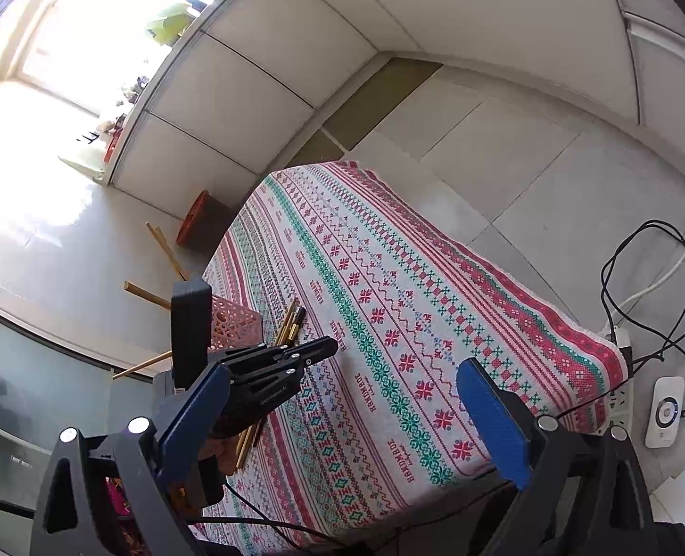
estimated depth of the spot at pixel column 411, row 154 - 0.73 metres
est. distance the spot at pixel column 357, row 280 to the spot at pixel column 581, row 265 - 0.37 metres
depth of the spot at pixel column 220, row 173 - 1.20 metres
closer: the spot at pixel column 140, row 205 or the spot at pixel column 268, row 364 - the spot at pixel column 268, row 364
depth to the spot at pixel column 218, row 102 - 0.97 metres
